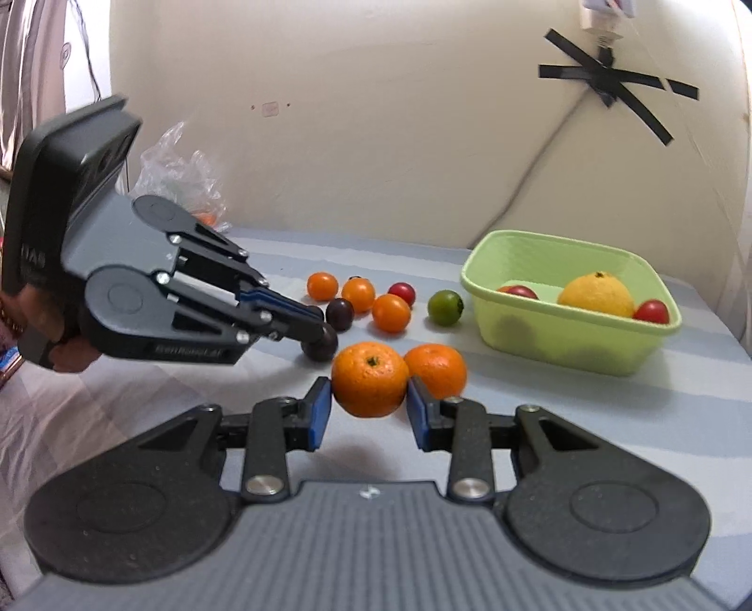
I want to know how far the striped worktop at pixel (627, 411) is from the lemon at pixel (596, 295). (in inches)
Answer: 3.3
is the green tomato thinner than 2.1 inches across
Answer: yes
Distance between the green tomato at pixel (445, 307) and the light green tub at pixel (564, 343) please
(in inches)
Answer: 4.0
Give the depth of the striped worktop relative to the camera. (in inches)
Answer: 7.0
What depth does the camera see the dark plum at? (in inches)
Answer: 9.7
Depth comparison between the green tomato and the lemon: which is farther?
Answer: green tomato
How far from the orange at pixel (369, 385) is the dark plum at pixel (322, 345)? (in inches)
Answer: 4.5
